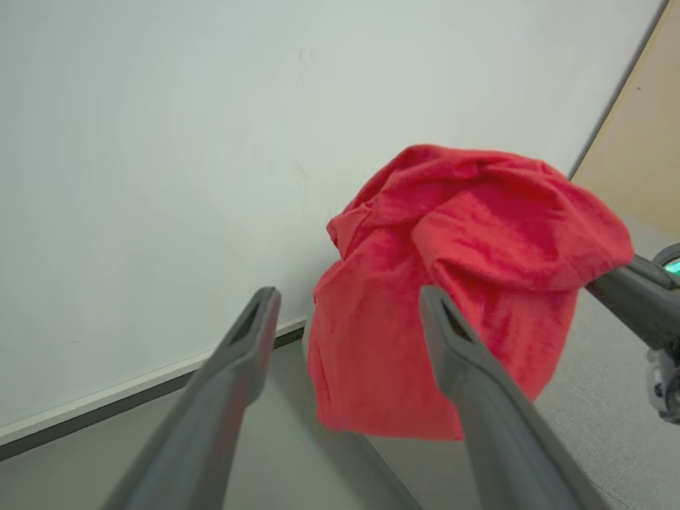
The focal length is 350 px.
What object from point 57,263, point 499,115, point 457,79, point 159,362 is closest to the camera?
point 57,263

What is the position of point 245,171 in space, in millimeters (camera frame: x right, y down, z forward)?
(-144, -128, 530)

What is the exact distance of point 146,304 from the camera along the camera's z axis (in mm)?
534

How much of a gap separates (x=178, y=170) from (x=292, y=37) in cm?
23.7

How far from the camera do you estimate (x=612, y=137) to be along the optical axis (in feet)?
3.590

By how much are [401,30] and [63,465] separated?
2.963 ft

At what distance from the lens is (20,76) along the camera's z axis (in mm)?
322

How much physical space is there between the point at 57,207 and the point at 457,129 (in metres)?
0.770

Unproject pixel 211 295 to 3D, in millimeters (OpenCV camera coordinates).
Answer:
(-228, 72, 609)

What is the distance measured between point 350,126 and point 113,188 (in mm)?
384

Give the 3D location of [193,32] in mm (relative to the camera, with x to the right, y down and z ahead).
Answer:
(-168, -255, 399)

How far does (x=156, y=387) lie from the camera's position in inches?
24.55

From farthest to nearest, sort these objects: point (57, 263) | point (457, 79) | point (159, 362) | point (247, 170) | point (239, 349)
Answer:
point (457, 79)
point (159, 362)
point (247, 170)
point (57, 263)
point (239, 349)

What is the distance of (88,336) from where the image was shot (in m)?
0.497

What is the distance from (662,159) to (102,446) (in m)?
1.584

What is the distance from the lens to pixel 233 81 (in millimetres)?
455

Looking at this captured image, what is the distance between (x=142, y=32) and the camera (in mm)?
369

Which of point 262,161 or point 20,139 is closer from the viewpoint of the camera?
point 20,139

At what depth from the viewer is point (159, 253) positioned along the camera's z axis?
1.663 ft

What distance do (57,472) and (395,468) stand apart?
1.757 feet

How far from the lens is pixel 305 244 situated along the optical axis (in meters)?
0.697

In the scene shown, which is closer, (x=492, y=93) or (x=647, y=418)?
(x=647, y=418)

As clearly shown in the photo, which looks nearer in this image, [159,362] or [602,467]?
[602,467]
